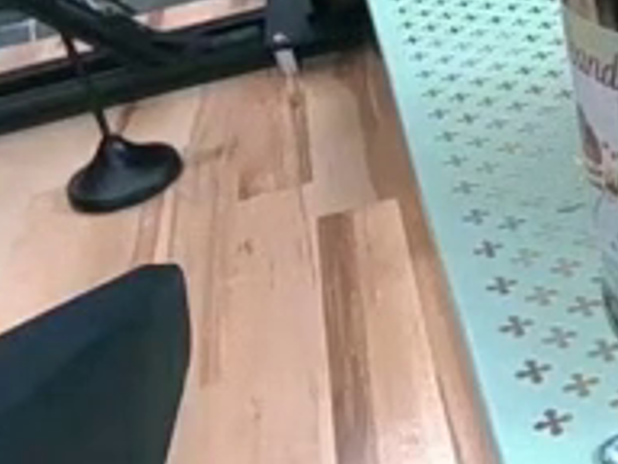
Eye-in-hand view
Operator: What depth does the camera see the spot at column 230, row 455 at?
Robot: 43.9 cm
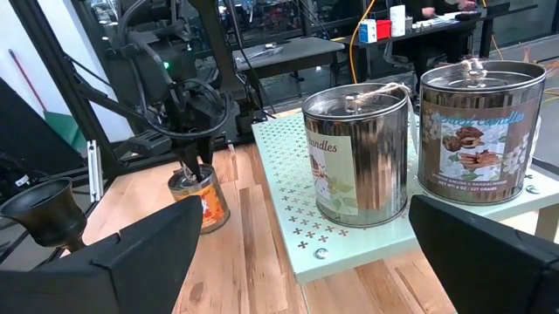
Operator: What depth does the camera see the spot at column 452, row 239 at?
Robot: 8.4 cm
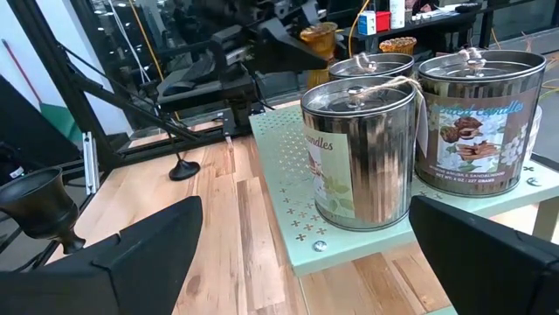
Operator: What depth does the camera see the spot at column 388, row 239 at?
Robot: 19.8 cm
